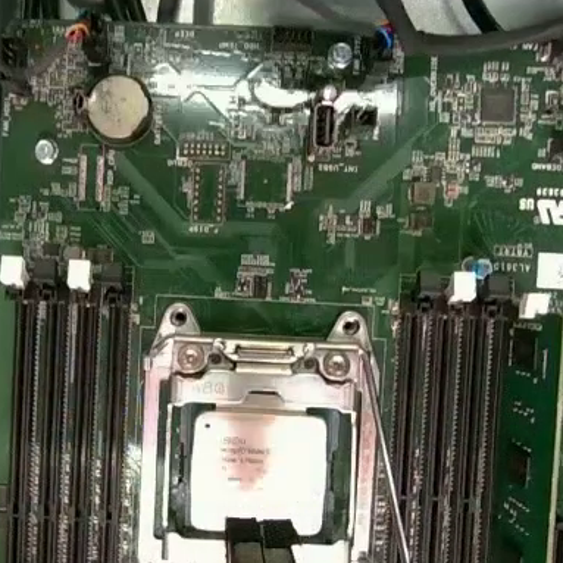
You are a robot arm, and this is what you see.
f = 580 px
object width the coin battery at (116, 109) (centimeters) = 2.1
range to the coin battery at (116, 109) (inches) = 7.3
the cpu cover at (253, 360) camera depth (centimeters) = 18.4
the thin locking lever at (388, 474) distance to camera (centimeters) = 18.8
